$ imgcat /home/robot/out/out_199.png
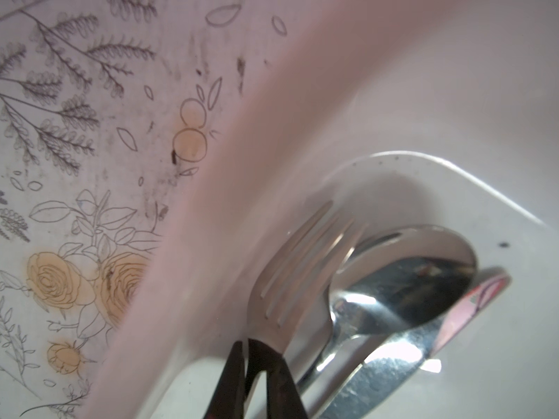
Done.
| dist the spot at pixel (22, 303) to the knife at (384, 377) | 0.167 metres |
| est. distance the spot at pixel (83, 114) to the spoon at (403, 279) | 0.130 metres |
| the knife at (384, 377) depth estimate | 0.098 metres |
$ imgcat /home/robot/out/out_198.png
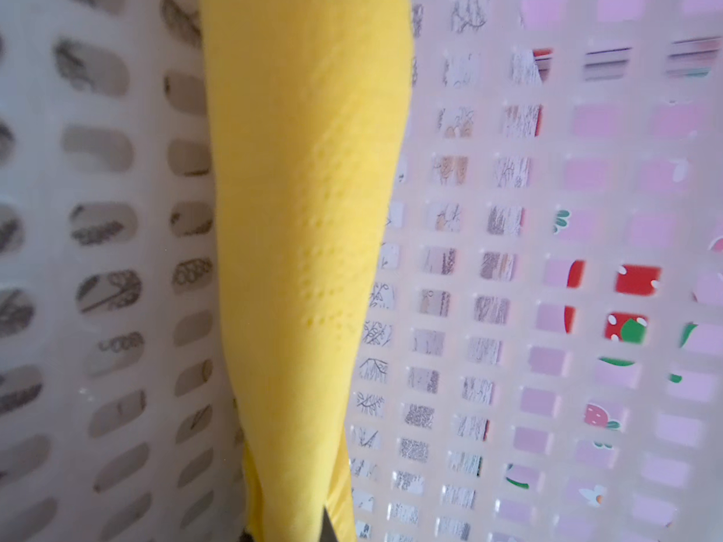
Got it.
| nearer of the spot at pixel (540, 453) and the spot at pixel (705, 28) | the spot at pixel (705, 28) |
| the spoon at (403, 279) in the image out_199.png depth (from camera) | 0.087 metres |
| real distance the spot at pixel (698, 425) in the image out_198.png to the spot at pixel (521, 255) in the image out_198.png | 0.049 metres |
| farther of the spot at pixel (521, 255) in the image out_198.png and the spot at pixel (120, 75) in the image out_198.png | the spot at pixel (521, 255) in the image out_198.png |
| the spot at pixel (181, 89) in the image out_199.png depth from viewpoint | 0.079 metres |
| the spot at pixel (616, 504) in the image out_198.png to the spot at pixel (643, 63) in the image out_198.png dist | 0.086 metres |
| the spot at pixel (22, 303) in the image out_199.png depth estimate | 0.099 metres |
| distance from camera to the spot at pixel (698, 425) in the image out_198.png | 0.095 metres |
